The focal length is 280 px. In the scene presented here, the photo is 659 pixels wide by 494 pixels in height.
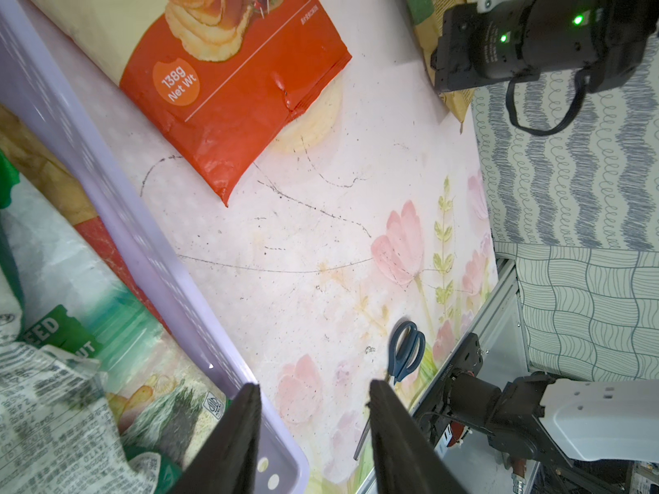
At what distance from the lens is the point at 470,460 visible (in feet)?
1.72

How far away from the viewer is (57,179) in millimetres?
150

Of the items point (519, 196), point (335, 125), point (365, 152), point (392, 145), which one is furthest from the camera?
point (519, 196)

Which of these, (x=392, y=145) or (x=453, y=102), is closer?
(x=392, y=145)

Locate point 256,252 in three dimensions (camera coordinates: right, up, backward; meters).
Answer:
(-0.065, -0.004, -0.243)

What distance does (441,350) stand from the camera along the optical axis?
1.486 ft

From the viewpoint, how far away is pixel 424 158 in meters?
0.40

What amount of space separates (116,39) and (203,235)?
12.3cm

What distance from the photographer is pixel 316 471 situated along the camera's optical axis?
30.3 centimetres

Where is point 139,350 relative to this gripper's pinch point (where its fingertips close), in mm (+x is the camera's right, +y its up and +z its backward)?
(-106, -8, -61)

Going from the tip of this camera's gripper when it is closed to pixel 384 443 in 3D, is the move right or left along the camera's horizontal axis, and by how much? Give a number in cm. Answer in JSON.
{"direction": "right", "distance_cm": 2.0}

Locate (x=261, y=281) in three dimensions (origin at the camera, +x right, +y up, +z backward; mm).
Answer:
(-62, -29, -248)

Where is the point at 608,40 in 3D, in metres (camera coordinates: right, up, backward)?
(0.188, 0.131, -0.194)

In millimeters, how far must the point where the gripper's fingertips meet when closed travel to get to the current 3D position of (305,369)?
202

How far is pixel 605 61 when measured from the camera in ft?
0.65

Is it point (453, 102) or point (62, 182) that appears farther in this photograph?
point (453, 102)

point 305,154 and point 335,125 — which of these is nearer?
point 305,154

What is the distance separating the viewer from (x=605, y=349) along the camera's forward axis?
0.58 metres

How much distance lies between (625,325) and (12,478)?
0.79m

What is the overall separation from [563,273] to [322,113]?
1.876 feet

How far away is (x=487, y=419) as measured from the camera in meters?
0.40

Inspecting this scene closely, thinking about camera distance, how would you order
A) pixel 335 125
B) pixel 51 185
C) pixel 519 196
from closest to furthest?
pixel 51 185, pixel 335 125, pixel 519 196

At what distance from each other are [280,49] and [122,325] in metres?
0.21

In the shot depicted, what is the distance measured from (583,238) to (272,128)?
581 millimetres

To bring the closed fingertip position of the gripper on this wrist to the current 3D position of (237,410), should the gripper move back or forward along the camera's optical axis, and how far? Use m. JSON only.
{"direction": "back", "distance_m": 0.017}

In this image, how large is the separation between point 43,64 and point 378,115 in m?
0.30

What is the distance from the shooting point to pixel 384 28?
328mm
